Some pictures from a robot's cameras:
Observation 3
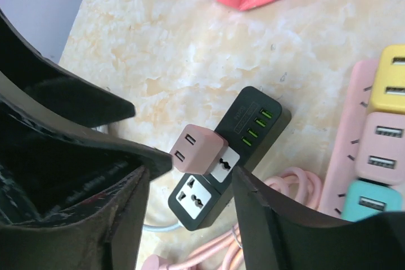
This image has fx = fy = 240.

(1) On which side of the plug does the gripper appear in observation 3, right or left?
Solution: left
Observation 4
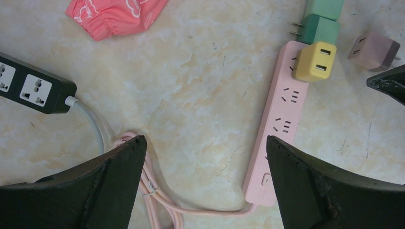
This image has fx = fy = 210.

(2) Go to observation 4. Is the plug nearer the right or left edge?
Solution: right
